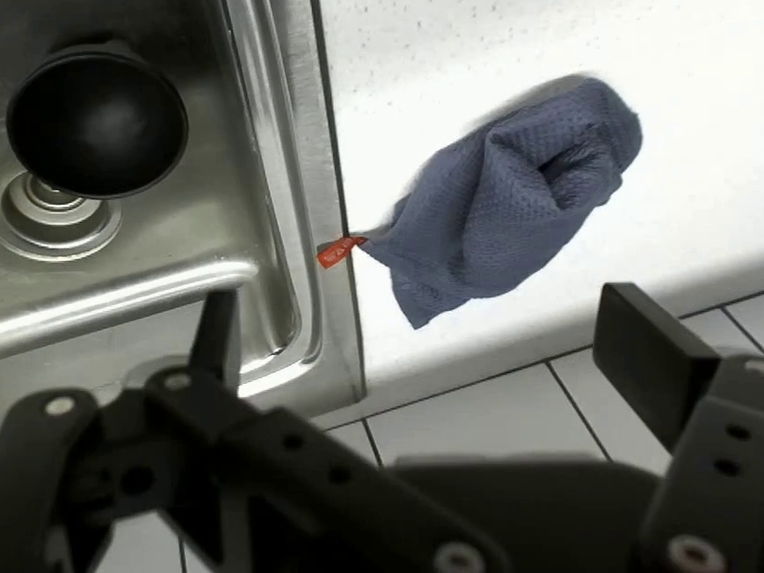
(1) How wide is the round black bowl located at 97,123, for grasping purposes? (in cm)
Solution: I'd put it at 11.8 centimetres.
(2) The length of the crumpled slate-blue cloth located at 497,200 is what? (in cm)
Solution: 21.4 centimetres end to end.
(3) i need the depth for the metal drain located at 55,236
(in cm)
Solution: It's about 61.4 centimetres away.
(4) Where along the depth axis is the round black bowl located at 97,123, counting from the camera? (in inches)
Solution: About 19.1 inches.
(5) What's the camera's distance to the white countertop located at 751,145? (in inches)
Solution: I'd say 21.5 inches.
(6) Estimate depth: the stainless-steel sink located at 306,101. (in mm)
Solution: 409 millimetres from the camera.
